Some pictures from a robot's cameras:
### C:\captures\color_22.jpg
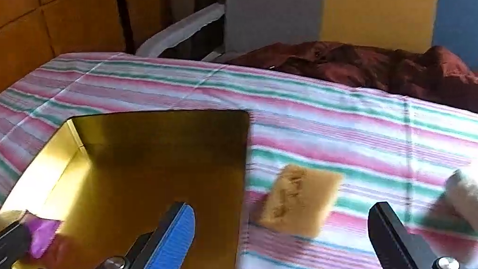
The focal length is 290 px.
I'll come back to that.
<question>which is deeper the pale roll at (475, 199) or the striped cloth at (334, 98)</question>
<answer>the striped cloth</answer>
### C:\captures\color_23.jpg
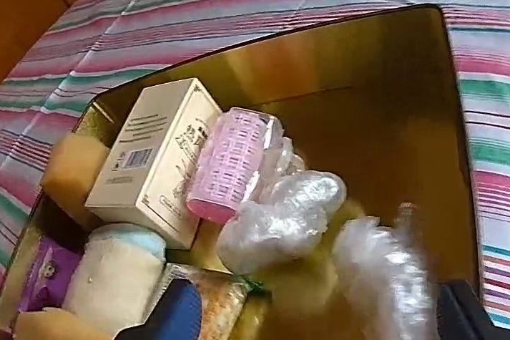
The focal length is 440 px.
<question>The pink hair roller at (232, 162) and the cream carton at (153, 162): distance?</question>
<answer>~0.045 m</answer>
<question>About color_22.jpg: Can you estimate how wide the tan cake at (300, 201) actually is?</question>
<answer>~0.060 m</answer>
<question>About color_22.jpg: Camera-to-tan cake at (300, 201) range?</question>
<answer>~0.256 m</answer>
